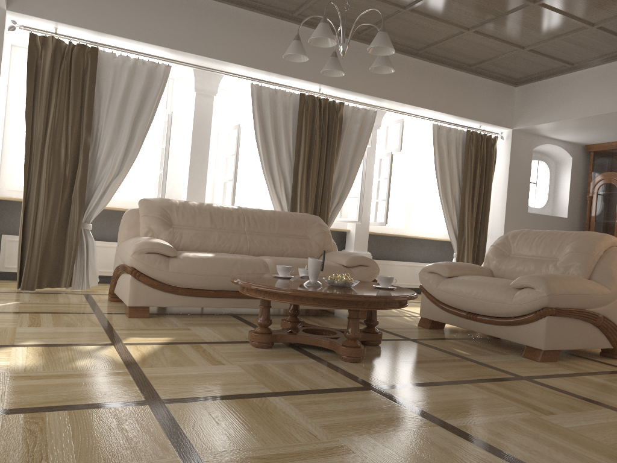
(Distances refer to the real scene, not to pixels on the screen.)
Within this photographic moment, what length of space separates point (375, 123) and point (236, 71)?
196 centimetres

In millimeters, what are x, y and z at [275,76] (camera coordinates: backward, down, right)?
(-5571, -1611, -342)

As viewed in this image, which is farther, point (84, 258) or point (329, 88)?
point (329, 88)

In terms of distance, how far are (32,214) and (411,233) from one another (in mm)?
4865

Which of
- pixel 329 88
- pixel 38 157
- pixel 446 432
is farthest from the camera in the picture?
pixel 329 88

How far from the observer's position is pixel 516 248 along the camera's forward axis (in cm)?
442

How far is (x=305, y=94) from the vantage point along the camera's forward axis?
574 centimetres

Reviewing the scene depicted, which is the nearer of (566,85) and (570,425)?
(570,425)

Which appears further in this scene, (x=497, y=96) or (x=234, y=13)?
(x=497, y=96)

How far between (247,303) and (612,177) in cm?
568

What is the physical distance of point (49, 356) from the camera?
255cm

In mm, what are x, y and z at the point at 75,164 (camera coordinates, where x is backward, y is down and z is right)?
(-4796, -603, -2090)

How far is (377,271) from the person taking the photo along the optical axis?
183 inches

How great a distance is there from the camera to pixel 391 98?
20.1 feet

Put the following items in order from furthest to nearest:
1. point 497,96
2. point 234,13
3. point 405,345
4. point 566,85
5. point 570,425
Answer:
point 497,96 > point 566,85 > point 234,13 > point 405,345 > point 570,425

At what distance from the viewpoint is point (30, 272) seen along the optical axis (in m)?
4.57

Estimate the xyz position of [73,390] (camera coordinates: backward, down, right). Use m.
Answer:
(-2.09, 0.62, -0.92)

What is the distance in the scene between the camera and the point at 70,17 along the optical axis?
4573 millimetres

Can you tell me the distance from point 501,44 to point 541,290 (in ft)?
10.8

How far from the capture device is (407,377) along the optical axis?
2.74m

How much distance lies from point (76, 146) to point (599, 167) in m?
6.67

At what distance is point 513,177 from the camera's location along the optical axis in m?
7.04

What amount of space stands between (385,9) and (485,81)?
2232 millimetres
